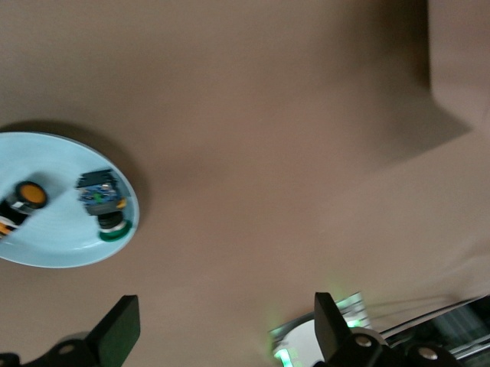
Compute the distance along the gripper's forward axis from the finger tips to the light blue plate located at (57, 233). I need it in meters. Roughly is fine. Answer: 0.20
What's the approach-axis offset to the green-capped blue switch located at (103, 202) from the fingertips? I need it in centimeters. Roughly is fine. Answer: 16
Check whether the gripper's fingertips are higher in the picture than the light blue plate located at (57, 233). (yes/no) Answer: no
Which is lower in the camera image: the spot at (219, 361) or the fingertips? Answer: the spot at (219, 361)
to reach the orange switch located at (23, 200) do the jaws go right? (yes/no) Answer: no
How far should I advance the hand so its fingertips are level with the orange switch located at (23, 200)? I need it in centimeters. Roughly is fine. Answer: 13
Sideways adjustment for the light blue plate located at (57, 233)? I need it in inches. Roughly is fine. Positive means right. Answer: -9
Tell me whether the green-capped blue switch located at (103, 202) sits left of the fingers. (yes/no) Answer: yes
